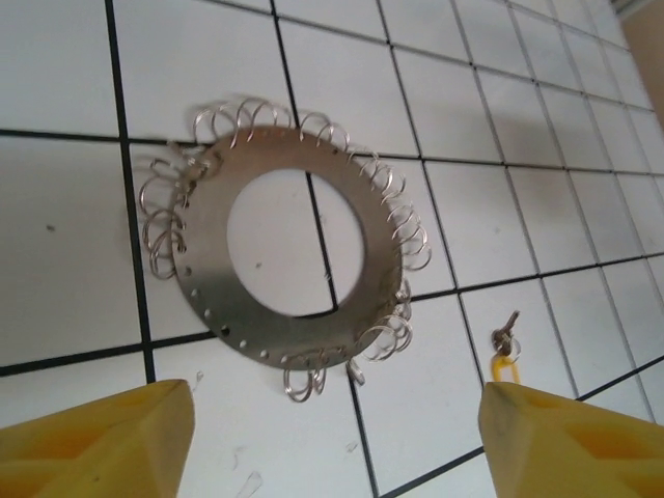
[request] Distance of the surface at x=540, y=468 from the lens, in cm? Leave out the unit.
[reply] 6.9
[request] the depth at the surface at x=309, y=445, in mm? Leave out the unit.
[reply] 204
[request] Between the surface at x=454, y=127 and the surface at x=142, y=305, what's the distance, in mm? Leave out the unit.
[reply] 273
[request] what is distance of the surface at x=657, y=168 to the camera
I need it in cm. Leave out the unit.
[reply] 53.0
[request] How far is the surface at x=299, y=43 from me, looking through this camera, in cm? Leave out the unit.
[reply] 27.7
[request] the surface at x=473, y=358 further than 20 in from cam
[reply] no
